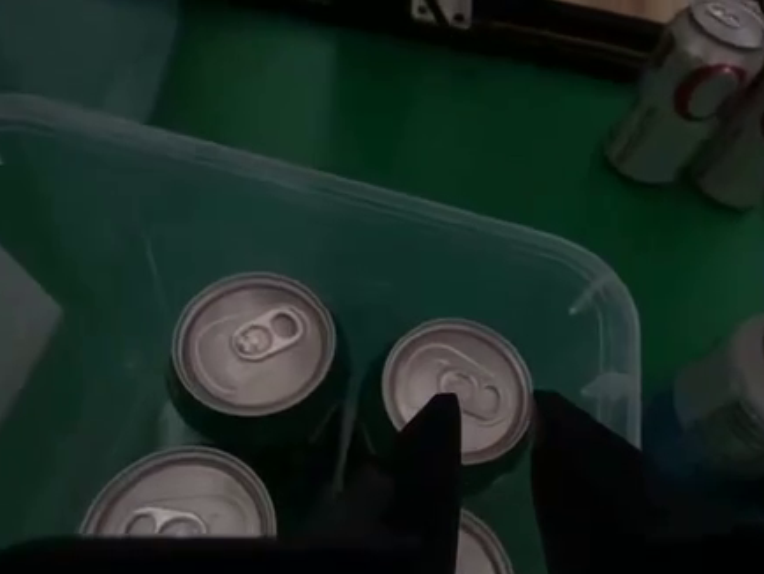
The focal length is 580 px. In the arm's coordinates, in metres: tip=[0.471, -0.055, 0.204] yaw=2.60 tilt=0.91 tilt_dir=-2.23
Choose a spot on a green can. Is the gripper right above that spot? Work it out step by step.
Green can: at (257, 353)
Spot straight below the gripper: (384, 567)
Gap right in the image ≈ -0.056 m
Gap up in the image ≈ 0.050 m
Image right, in the arm's axes = (cos(yaw), sin(yaw)) = (cos(2.60), sin(2.60)) = (-0.857, 0.516)
Image up, in the arm's axes = (-sin(yaw), cos(yaw)) = (-0.516, -0.857)
Move = gap right × image right + gap up × image up = -0.056 × (-0.857, 0.516) + 0.050 × (-0.516, -0.857) = (0.022, -0.072) m
Target = tip + move = (0.471, -0.055) + (0.022, -0.072) = (0.493, -0.127) m
Distance to move = √(0.022² + (-0.072)²) = 0.075 m
Lined up (within 0.02 m)? 0.075 ≥ 0.02, so no
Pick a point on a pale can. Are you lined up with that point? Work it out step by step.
Pale can: at (712, 50)
Spot straight below the gripper: (384, 567)
Gap right in the image ≈ 0.182 m
Gap up in the image ≈ 0.285 m
Image right, in the arm's axes = (cos(yaw), sin(yaw)) = (cos(2.60), sin(2.60)) = (-0.857, 0.516)
Image up, in the arm's axes = (-sin(yaw), cos(yaw)) = (-0.516, -0.857)
Move = gap right × image right + gap up × image up = 0.182 × (-0.857, 0.516) + 0.285 × (-0.516, -0.857) = (-0.303, -0.150) m
Target = tip + move = (0.471, -0.055) + (-0.303, -0.150) = (0.168, -0.205) m
Distance to move = √((-0.303)² + (-0.150)²) = 0.338 m
Lined up (within 0.02 m)? 0.338 ≥ 0.02, so no
